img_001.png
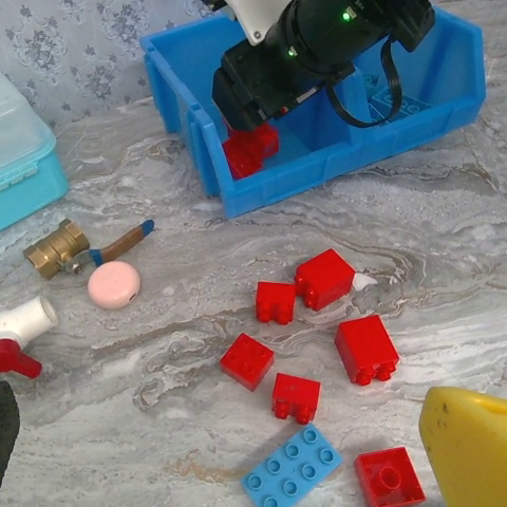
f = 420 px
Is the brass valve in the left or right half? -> Left.
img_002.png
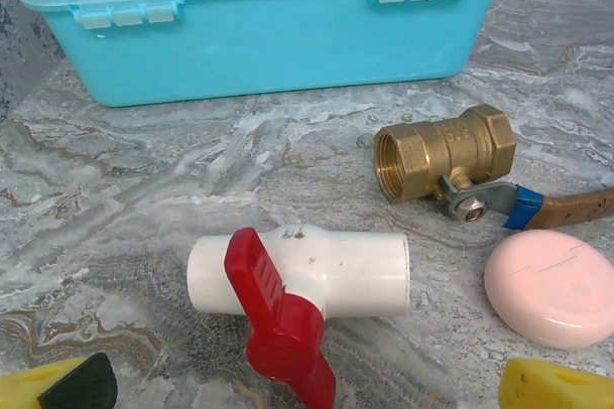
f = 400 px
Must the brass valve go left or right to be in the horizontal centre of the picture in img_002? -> Left.
